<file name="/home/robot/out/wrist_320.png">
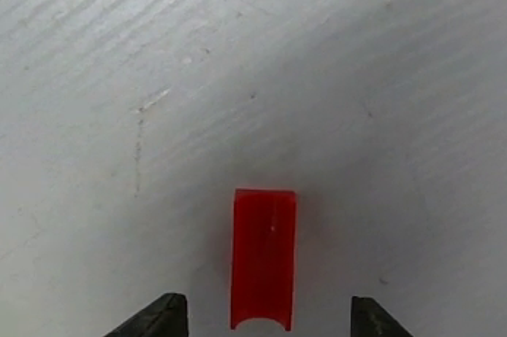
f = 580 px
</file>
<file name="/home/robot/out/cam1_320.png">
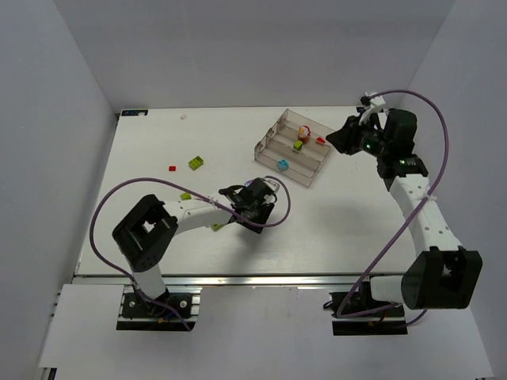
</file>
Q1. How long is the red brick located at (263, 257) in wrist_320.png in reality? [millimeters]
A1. 33

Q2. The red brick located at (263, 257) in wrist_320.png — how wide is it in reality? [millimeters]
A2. 16

